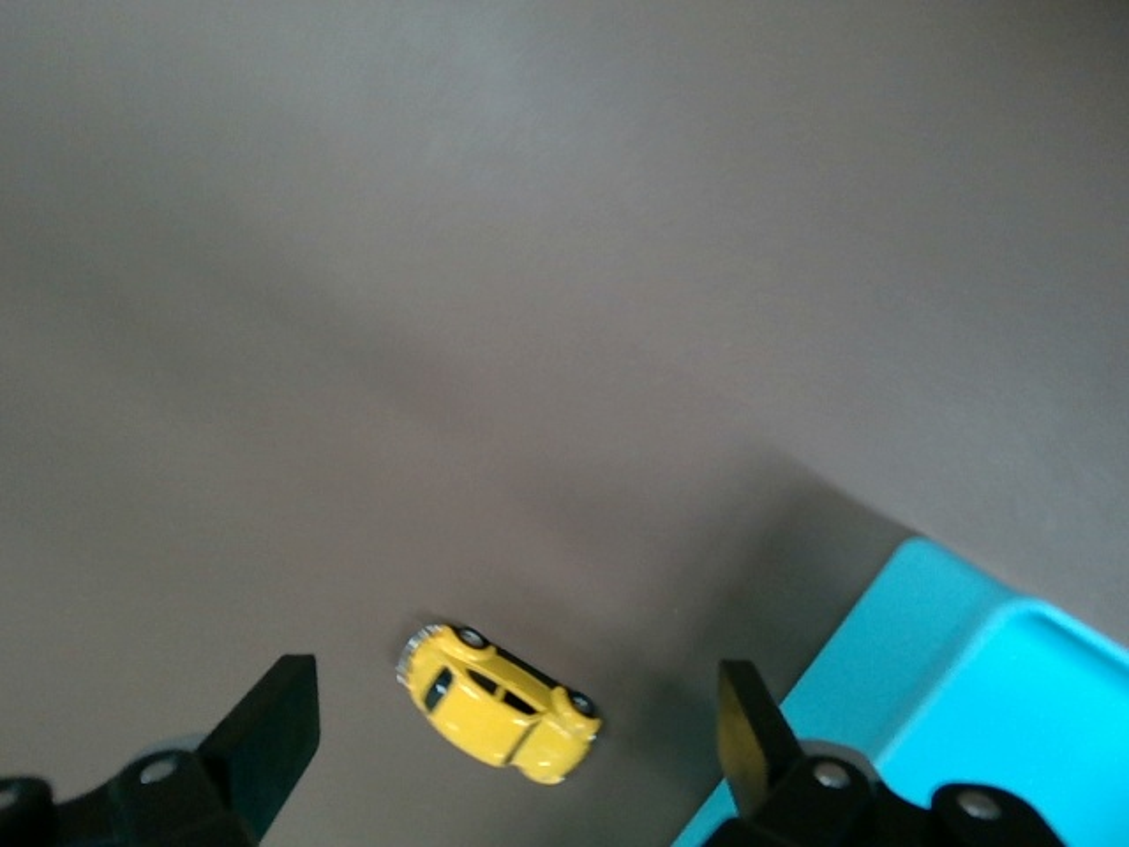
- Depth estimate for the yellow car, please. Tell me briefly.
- The z-distance from the camera to the yellow car is 13.3 inches.
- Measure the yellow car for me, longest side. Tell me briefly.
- The true length of the yellow car, not its pixel size, is 4.3 inches.
